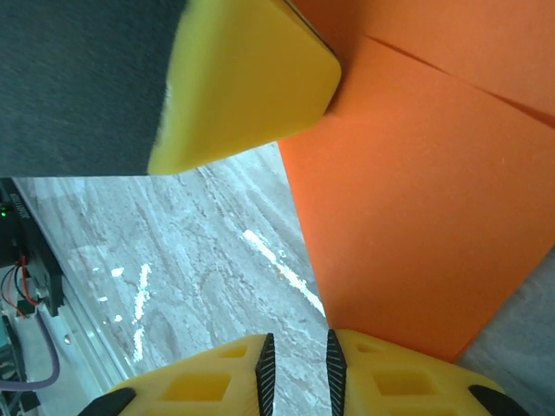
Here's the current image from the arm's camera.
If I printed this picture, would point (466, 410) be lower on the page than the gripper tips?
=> Yes.
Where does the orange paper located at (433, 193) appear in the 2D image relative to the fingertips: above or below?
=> Above.
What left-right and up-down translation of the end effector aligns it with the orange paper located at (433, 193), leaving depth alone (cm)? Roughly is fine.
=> 3 centimetres right / 5 centimetres up.
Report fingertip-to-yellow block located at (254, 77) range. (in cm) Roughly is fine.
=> Roughly 7 centimetres.
